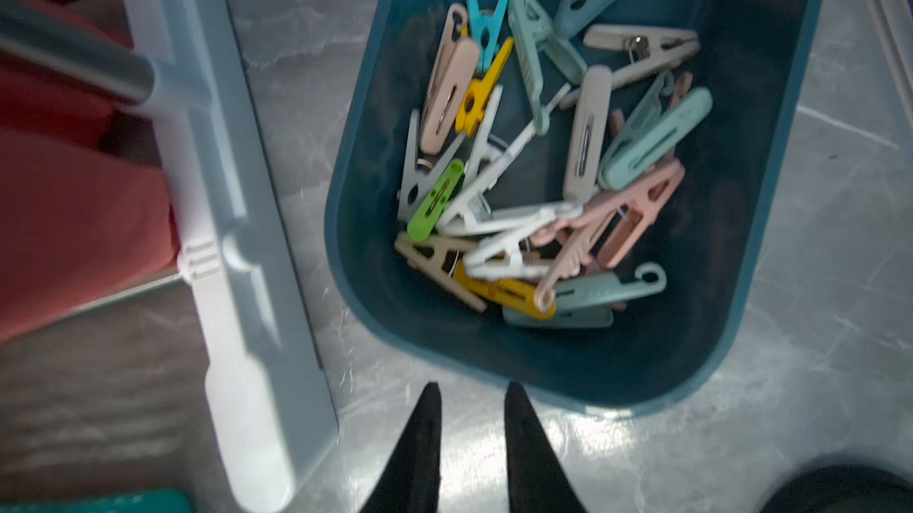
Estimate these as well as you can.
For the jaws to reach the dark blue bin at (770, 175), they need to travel 4 in to the right, 2 in up and 2 in forward.
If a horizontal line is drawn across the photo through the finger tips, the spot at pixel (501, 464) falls below it.
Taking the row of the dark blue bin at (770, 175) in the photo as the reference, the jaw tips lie below it.
